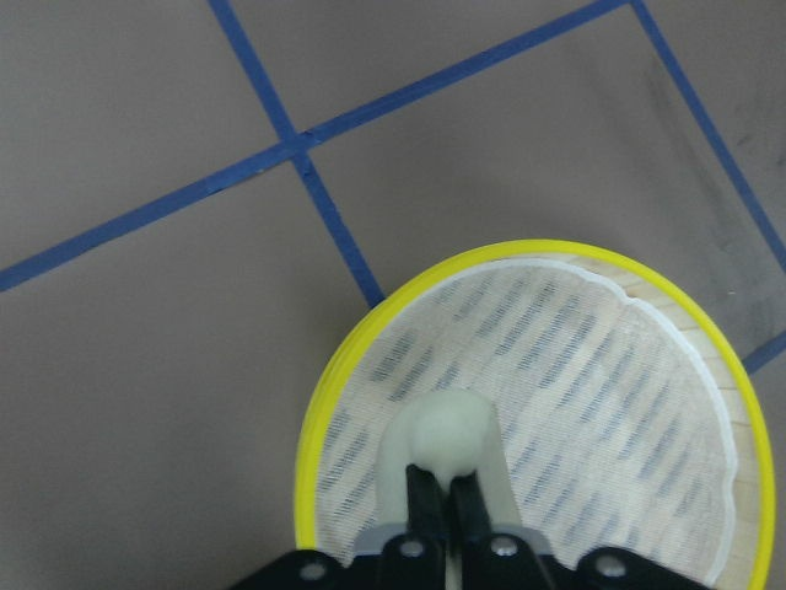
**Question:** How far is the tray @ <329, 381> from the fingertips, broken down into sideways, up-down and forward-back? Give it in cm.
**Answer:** Left by 4.0 centimetres, up by 1.6 centimetres, forward by 7.3 centimetres.

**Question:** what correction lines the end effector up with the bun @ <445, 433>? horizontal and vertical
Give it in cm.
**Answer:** Right by 0.0 centimetres, up by 2.3 centimetres.

